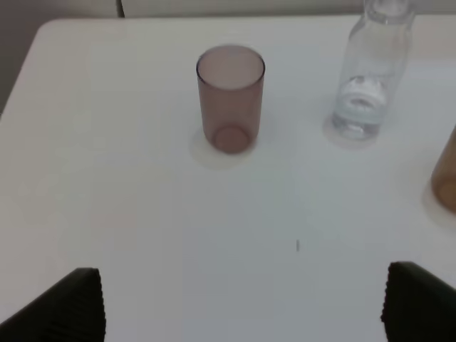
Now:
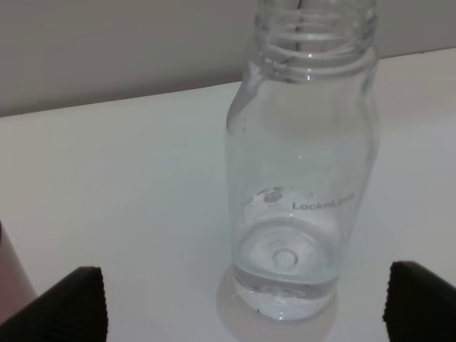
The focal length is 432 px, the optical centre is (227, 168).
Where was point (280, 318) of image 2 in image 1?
[352, 137]
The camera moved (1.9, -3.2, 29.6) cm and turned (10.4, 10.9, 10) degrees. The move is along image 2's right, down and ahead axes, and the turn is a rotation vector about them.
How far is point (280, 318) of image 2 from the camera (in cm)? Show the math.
Match in image 1: (352, 137)
Lens distortion: small
Without the rotation = (352, 137) rotated by (-10.4, -10.9, -10) degrees = (267, 202)
Parallax in y = 202 - 318 = -116 px
Pixels from centre = 202 - 168 = 34 px
Depth = (focal length * move down - pixels from centre * move ahead) / parallax = (432 * (-3.2) - 34 * 29.6) / (-116) = (-1382.4 - 1006.4) / (-116) = -2388.8 / (-116) = 20.6 cm
